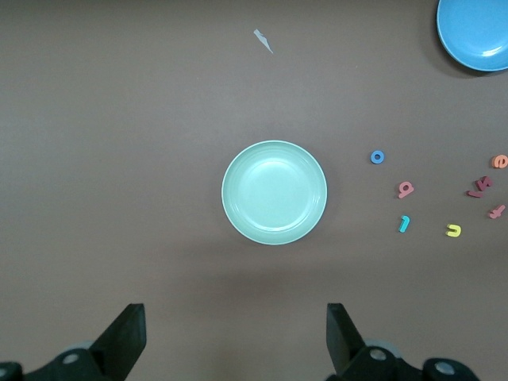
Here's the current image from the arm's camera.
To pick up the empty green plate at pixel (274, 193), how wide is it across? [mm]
198 millimetres.
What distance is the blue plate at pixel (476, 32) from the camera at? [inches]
22.1 inches.
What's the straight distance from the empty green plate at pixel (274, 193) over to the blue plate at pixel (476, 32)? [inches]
18.7 inches.
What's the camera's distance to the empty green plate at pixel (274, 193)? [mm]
596 millimetres.
